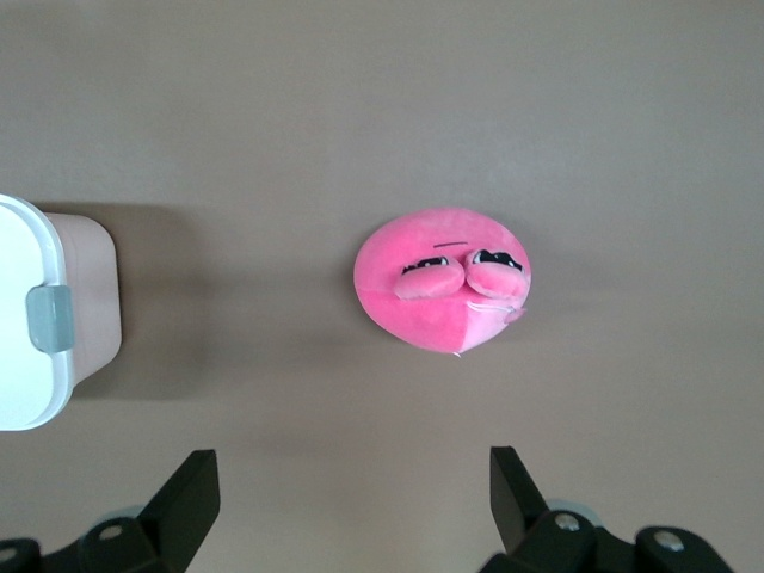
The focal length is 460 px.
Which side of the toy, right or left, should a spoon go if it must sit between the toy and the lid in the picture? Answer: Left
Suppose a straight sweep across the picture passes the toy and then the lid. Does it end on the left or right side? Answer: Left
